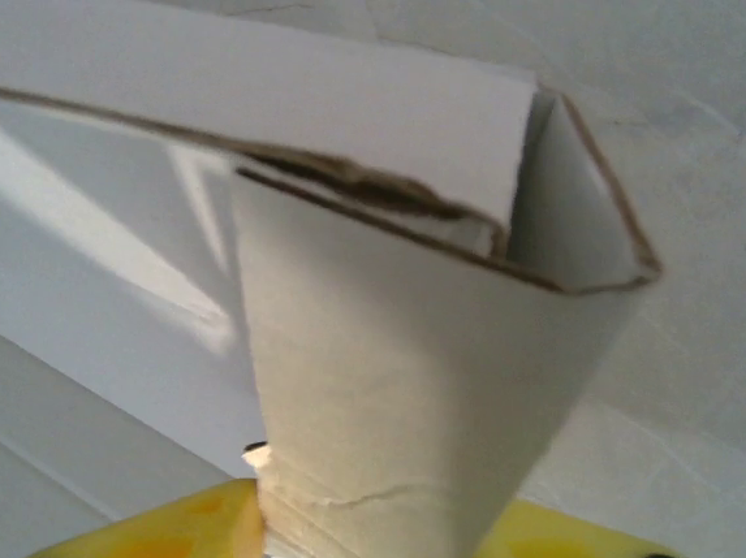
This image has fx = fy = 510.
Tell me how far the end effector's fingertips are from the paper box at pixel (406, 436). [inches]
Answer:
1.6
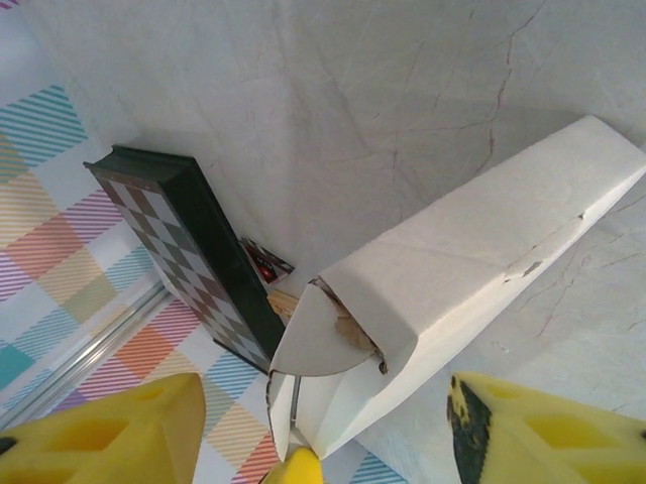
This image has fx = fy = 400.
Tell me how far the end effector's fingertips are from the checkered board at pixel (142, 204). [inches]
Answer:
15.5
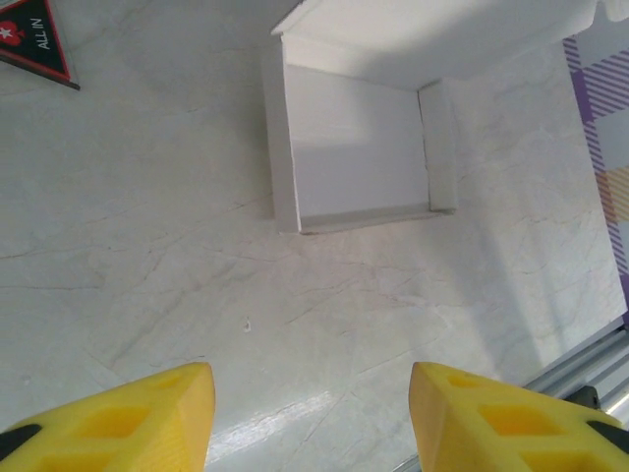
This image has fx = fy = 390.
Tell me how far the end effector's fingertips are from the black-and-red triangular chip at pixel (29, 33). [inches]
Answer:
11.0
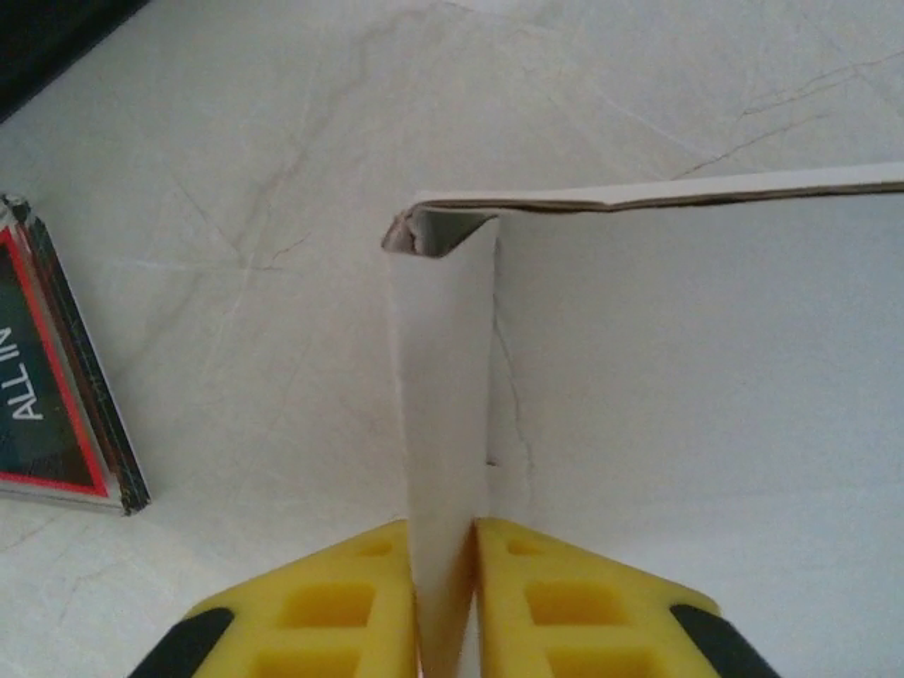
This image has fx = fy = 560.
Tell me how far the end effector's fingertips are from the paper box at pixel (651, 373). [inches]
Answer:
2.5
